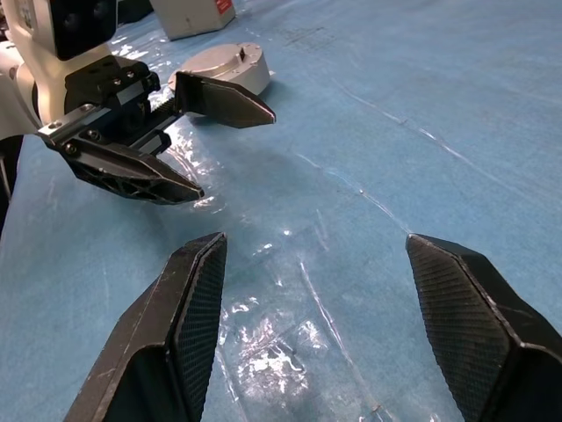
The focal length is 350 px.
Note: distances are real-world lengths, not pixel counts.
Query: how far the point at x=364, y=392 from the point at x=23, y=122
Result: 0.264 metres.
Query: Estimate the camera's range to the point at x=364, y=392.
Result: 0.127 metres.
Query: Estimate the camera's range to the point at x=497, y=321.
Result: 0.063 metres.
